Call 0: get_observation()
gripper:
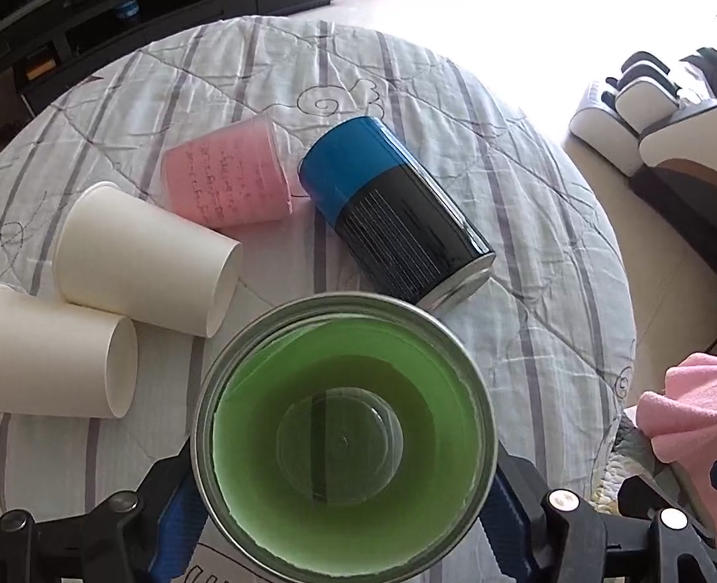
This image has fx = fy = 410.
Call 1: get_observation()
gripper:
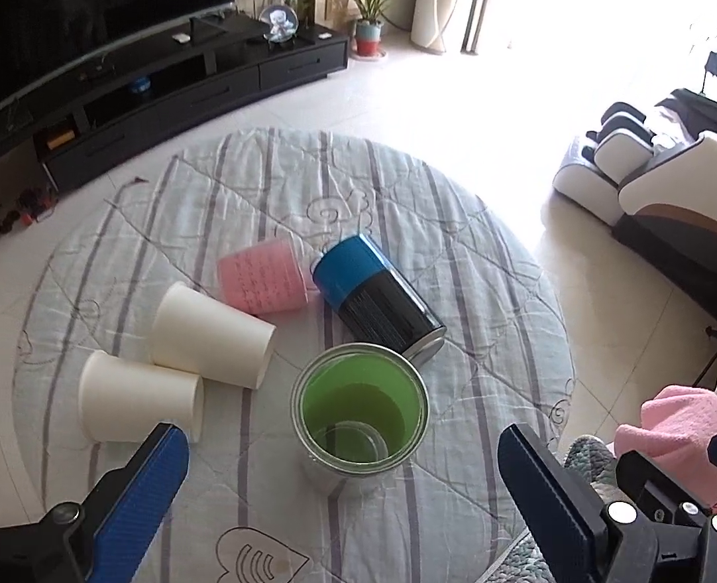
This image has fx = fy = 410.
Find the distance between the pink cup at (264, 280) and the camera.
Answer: 31.9 cm
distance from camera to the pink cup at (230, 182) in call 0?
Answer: 20.5 cm
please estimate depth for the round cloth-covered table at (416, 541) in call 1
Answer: 25.9 cm
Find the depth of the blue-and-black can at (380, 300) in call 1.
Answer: 30.7 cm
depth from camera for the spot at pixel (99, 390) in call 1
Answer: 23.3 cm
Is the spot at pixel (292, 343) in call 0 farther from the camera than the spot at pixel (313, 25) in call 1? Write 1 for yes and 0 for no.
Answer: 0
